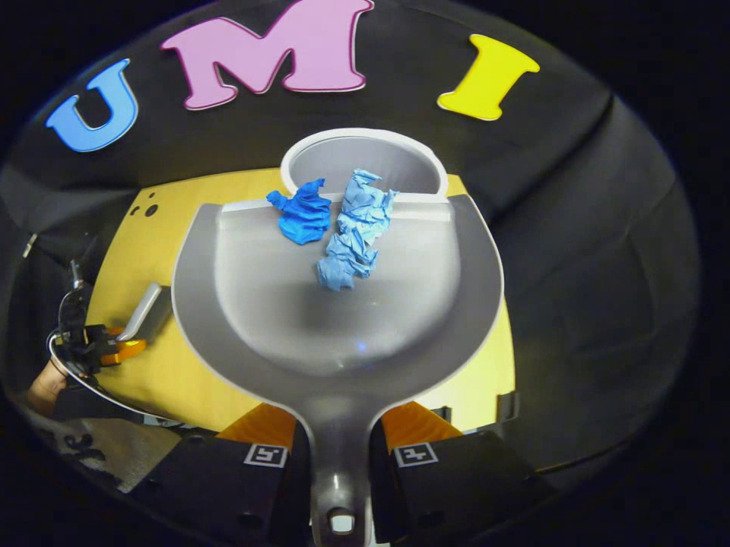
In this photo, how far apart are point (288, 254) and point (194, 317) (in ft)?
0.269

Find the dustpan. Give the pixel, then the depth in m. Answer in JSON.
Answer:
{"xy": [337, 303], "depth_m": 0.158}

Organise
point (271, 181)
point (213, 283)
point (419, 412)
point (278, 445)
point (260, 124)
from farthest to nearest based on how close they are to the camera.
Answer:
point (271, 181) > point (260, 124) > point (213, 283) > point (419, 412) > point (278, 445)

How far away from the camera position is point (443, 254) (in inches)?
6.67

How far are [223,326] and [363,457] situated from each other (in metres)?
0.120

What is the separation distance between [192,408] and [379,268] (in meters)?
0.493

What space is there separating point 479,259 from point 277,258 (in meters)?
0.139

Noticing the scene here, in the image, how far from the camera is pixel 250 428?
0.077 meters

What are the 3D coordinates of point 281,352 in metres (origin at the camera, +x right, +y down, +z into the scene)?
(-0.052, 0.058, 0.142)

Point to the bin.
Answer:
[363, 159]

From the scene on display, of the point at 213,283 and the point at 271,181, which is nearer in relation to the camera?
the point at 213,283

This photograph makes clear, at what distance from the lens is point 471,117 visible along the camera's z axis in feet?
1.236

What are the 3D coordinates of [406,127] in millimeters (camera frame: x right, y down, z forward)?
(100, -353, 429)

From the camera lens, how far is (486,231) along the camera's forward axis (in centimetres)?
15.0

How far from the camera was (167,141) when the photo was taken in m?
0.347

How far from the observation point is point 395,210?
0.171 metres

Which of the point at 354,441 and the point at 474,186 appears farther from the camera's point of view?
the point at 474,186

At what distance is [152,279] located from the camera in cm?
43.8

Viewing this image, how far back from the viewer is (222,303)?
14.6 centimetres
